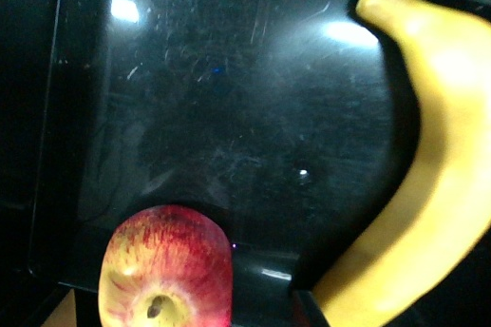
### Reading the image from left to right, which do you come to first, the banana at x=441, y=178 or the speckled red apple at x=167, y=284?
The speckled red apple

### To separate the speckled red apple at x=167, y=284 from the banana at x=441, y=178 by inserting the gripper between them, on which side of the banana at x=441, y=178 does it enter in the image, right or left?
Left

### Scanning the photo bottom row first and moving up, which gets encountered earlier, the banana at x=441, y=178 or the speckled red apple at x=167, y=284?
The speckled red apple

